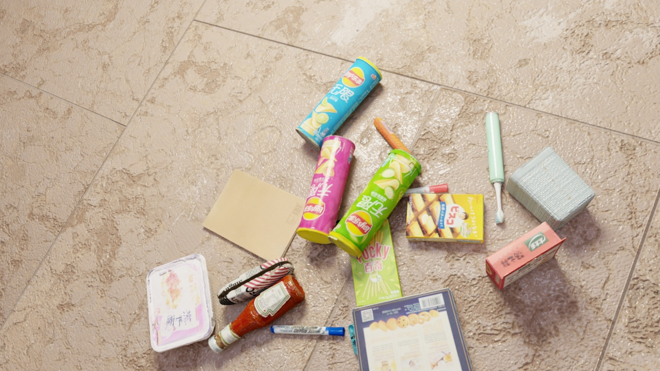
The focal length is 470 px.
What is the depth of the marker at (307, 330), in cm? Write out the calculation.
Edge pixels: (270, 328), (344, 331)
Real size across the line of sight ≈ 14.1 cm
Apparent size = √((344 - 270)² + (331 - 328)²) = 74 px
Depth = focal length · real size / apparent size = 470 · 14.1 / 74 = 89.6 cm
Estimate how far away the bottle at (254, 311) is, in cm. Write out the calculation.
Edge pixels: (209, 347), (299, 284)
Real size across the line of sight ≈ 21.1 cm
Apparent size = √((299 - 209)² + (347 - 284)²) = 110 px
Depth = focal length · real size / apparent size = 470 · 21.1 / 110 = 90.2 cm
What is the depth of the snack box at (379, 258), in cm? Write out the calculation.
Edge pixels: (384, 222), (398, 298)
Real size across the line of sight ≈ 14.6 cm
Apparent size = √((398 - 384)² + (298 - 222)²) = 77 px
Depth = focal length · real size / apparent size = 470 · 14.6 / 77 = 89.1 cm
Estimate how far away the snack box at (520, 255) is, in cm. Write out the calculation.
Edge pixels: (493, 282), (566, 237)
Real size across the line of sight ≈ 13.9 cm
Apparent size = √((566 - 493)² + (282 - 237)²) = 86 px
Depth = focal length · real size / apparent size = 470 · 13.9 / 86 = 76.0 cm
